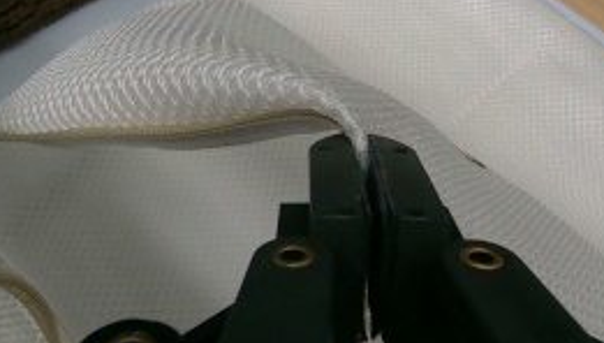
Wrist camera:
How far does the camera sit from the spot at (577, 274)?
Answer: 218 millimeters
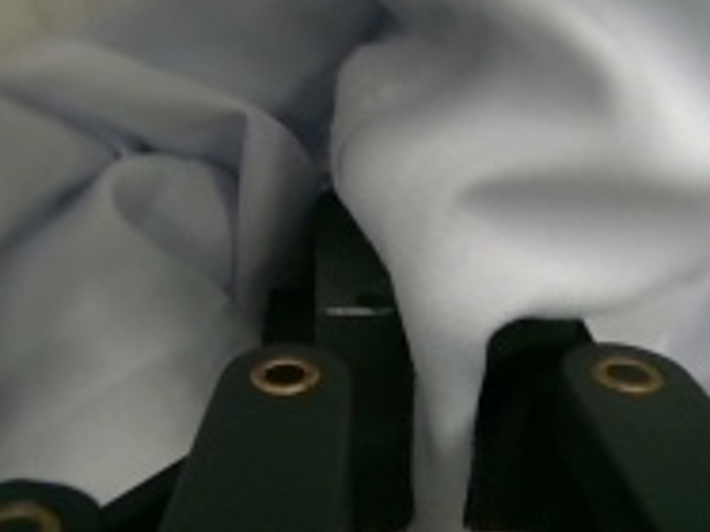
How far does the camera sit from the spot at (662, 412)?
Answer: 68 millimeters
